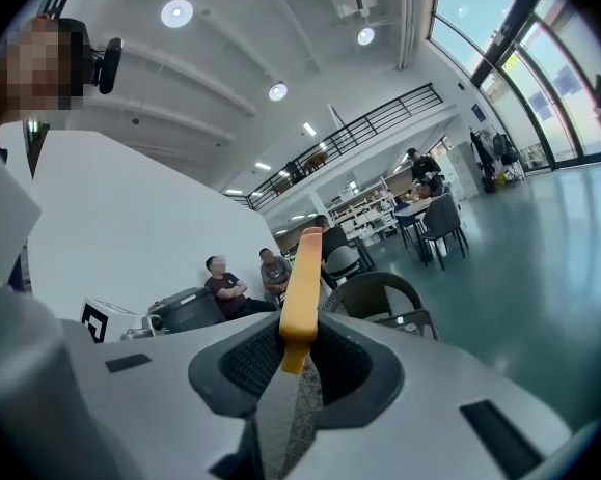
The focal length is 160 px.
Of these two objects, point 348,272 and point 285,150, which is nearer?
point 348,272

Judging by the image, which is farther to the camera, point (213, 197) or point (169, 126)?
point (169, 126)

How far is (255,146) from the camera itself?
5227mm

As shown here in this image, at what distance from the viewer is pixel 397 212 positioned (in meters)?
2.620

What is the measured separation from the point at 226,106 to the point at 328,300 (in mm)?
5908

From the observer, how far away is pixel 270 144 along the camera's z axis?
5.202 m

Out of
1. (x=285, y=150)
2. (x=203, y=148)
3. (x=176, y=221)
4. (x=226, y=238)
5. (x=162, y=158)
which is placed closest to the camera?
(x=176, y=221)

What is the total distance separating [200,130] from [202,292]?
5362mm

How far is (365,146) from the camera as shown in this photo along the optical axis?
3.764 metres

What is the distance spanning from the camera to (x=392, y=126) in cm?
334.9

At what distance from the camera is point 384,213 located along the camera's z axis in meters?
4.211

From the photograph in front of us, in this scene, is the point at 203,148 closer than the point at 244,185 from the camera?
Yes

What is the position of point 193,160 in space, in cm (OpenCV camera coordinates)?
(-406.3, -302.5, 485.6)

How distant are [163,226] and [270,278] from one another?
1.646 metres

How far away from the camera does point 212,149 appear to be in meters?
4.955

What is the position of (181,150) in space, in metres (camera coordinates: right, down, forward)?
(-4.124, -3.069, 4.159)

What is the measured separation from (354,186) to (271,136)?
372.2cm

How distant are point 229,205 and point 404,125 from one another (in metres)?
4.865

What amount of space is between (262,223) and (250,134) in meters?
3.910

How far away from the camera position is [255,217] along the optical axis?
3.437 meters

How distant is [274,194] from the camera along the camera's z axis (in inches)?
216.10

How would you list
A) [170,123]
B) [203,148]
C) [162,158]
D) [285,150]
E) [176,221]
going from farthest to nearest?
1. [285,150]
2. [203,148]
3. [162,158]
4. [170,123]
5. [176,221]

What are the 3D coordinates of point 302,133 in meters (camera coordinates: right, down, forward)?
(0.100, -4.363, 5.641)
